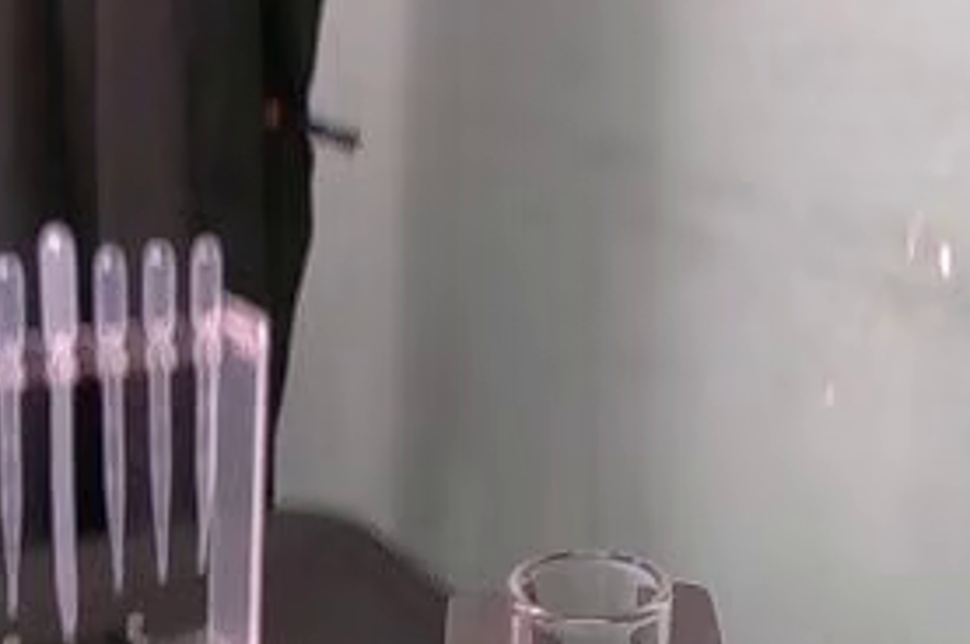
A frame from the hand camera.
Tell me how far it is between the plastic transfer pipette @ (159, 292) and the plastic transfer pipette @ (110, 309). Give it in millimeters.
24
